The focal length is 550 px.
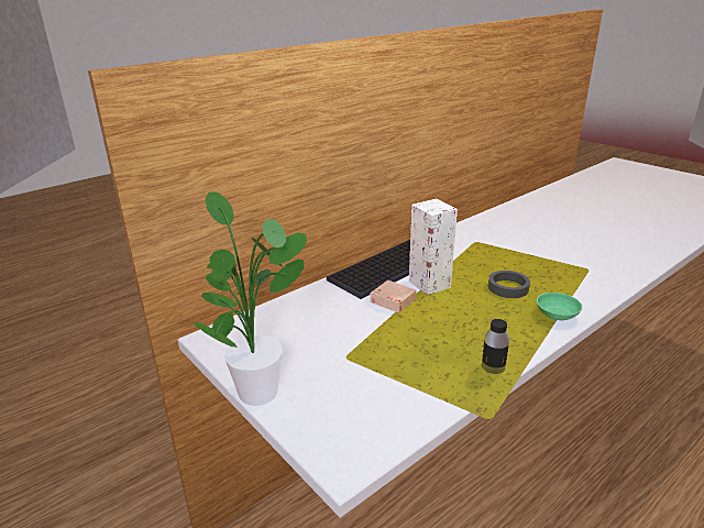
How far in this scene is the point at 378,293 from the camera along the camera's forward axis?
129.8 centimetres

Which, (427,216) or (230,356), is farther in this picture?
(427,216)

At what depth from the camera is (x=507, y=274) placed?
1393mm

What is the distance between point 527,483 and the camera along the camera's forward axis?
189.6 cm

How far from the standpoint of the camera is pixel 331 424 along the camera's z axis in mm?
960

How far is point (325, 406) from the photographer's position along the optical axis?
999mm

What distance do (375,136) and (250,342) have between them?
848 millimetres

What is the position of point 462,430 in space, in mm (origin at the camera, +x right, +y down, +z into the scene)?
(423, 640, 2113)

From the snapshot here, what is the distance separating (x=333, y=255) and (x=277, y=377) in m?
0.70

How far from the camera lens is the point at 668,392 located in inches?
90.62

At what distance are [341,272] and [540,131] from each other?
1.20m

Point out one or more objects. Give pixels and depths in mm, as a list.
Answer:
- box (393, 296): 1284 mm
- bowl (559, 306): 1280 mm
- bottle (495, 348): 1050 mm
- keyboard (374, 271): 1420 mm

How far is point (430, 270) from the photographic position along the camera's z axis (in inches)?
51.60

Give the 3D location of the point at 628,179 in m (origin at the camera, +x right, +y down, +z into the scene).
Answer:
(1.014, -0.309, 2.050)

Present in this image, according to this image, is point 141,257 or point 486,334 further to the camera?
point 141,257

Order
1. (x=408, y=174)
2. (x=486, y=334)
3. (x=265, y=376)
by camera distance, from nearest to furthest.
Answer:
(x=265, y=376), (x=486, y=334), (x=408, y=174)

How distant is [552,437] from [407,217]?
102.1 cm

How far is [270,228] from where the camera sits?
828mm
